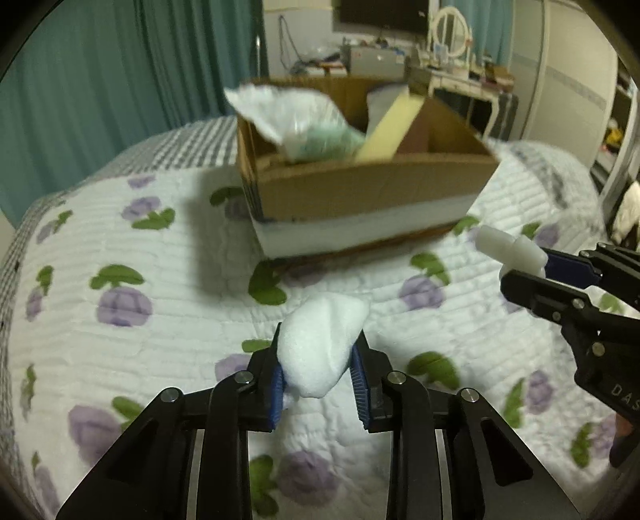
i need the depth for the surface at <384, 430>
6.6 cm

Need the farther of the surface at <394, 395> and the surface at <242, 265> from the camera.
the surface at <242, 265>

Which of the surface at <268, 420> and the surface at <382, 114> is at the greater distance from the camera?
the surface at <382, 114>

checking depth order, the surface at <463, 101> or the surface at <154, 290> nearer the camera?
the surface at <154, 290>

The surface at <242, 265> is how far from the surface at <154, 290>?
8.4 cm

